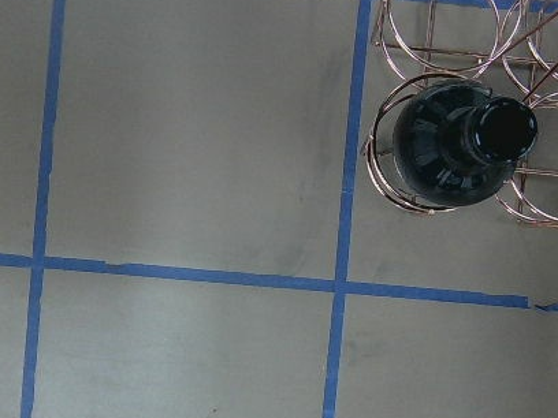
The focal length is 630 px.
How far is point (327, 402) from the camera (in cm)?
51.8
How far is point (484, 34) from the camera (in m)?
0.511
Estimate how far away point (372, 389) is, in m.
0.518
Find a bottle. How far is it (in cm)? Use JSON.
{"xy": [462, 137], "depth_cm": 27.7}
